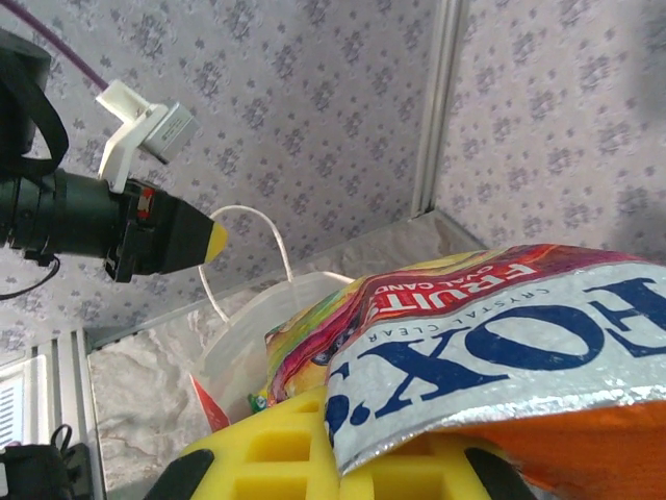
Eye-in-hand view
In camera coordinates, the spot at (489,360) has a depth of 67 millimeters.
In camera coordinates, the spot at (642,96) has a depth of 483 millimeters.
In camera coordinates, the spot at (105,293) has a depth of 680 millimeters.
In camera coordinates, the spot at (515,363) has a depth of 65 millimeters.
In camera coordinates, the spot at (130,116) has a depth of 270 millimeters.
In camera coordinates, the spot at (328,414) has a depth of 70 millimeters.
